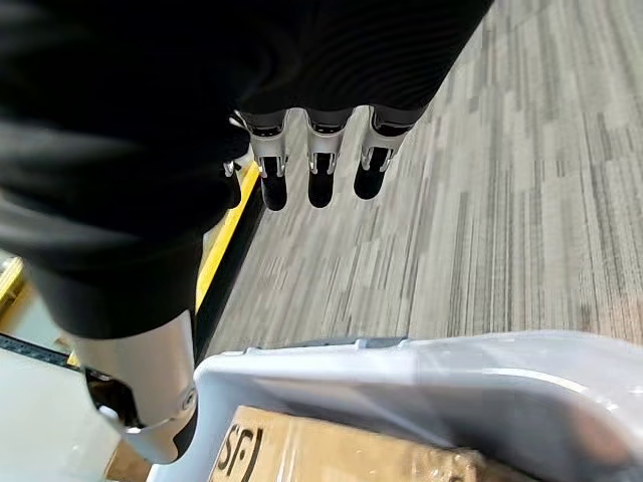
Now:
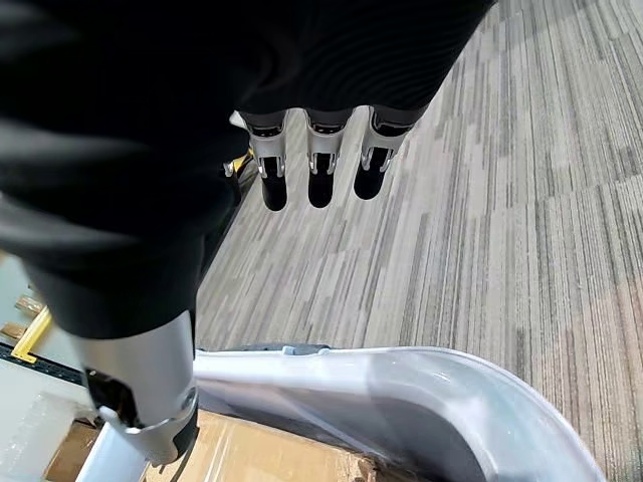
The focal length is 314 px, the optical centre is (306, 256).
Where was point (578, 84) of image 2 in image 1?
[625, 37]
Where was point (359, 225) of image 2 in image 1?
[392, 210]
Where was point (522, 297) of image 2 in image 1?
[586, 272]
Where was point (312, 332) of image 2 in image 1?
[352, 323]
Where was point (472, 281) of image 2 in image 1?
[525, 259]
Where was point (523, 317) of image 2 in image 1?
[588, 293]
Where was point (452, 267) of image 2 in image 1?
[501, 246]
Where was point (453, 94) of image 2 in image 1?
[485, 64]
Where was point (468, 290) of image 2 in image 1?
[522, 269]
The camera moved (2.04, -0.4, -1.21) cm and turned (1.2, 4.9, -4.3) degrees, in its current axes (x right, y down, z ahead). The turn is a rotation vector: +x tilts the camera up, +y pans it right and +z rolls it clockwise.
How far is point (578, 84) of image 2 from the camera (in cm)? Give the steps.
Same point in image 1: (625, 37)
Lens distortion: too large to triangulate
Estimated depth ≈ 64.6 cm
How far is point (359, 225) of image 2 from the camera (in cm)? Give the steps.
Same point in image 1: (392, 210)
Lens distortion: small
Without the rotation = (392, 210) rotated by (-1.2, -4.9, 4.3) degrees = (366, 223)
Disparity in x = 366 - 359 = 7 px, too small to triangulate
Estimated depth ≈ 92.5 cm
